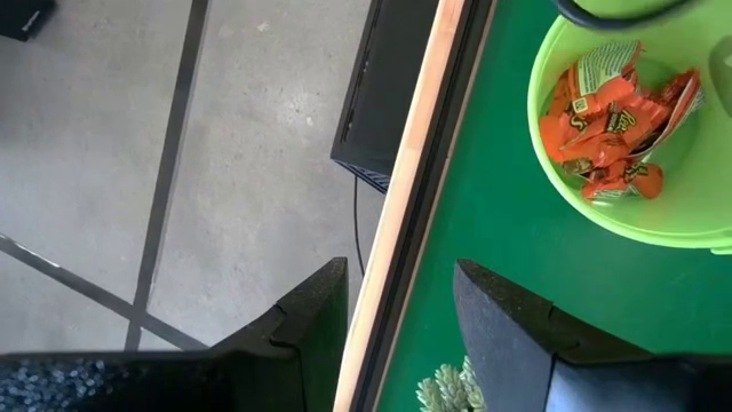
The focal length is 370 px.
The lime green basket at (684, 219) has a depth from the camera of 20.8 centimetres.
Aligning the TCP with the lime green basket requires a shift to the right.
